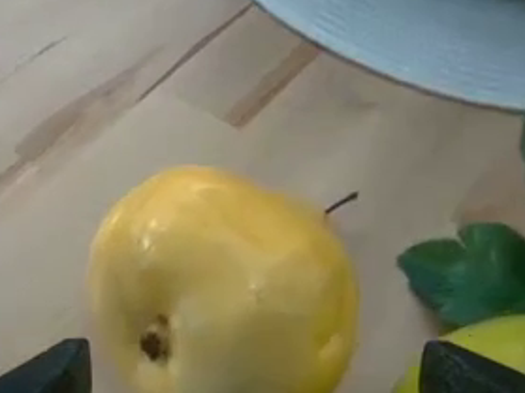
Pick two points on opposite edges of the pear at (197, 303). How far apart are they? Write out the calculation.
Actual span ≈ 7.4 cm
Edges: (91, 303), (358, 303)
Span in the image = 358 − 91 = 267 px
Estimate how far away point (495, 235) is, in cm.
21.3
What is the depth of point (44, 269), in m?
0.23
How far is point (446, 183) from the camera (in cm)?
26.6
